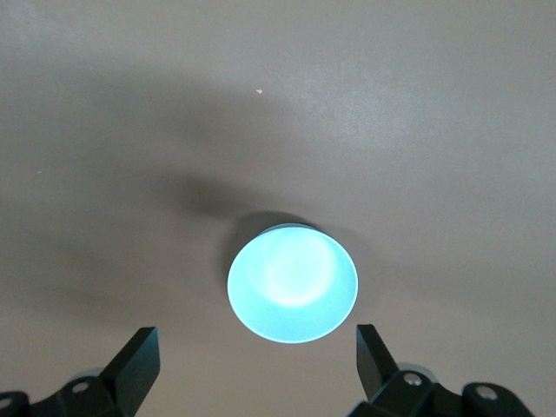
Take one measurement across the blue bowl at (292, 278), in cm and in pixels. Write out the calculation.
Physical size ≈ 11.6 cm
Edge pixels: (250, 242), (335, 328)
Size in pixels = √((335 − 250)² + (328 − 242)²) = 121 px
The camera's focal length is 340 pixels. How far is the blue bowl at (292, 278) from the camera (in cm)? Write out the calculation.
Depth = focal length × physical size / size in pixels = 340 × 11.6 / 121 = 32.6 cm
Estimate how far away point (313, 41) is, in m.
0.29
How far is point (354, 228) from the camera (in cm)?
33.6
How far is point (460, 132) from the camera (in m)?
0.31
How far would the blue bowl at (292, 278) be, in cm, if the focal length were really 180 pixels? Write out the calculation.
Depth = focal length × physical size / size in pixels = 180 × 11.6 / 121 = 17.3 cm
